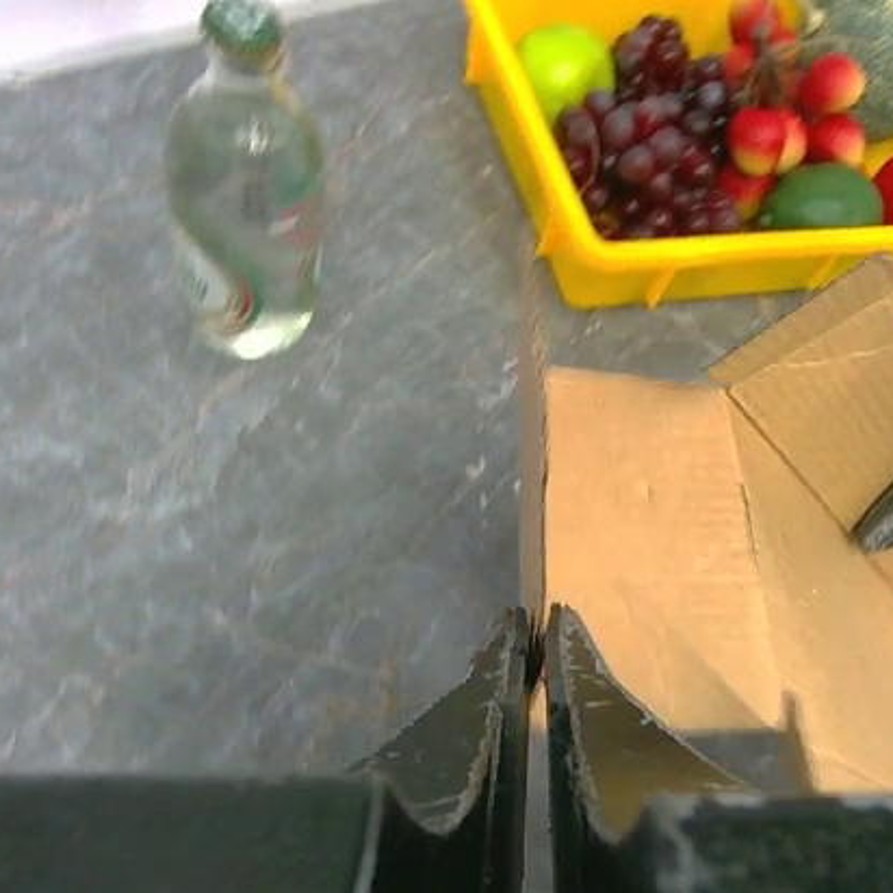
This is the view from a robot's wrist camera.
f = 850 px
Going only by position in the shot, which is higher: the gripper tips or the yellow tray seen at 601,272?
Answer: the yellow tray seen at 601,272
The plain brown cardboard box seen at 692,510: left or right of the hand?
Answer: right
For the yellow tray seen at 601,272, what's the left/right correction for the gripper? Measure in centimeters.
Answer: right by 3.2 cm
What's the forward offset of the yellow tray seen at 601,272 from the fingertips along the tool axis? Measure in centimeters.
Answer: 31.5 cm
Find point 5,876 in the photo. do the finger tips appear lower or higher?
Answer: higher
